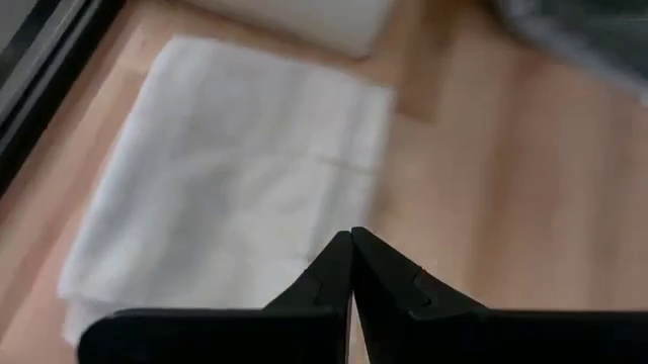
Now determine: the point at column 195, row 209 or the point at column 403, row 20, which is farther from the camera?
point at column 403, row 20

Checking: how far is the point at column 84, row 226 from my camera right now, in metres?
0.232

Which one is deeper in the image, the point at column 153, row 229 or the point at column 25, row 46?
point at column 25, row 46

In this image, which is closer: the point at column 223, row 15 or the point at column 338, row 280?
point at column 338, row 280

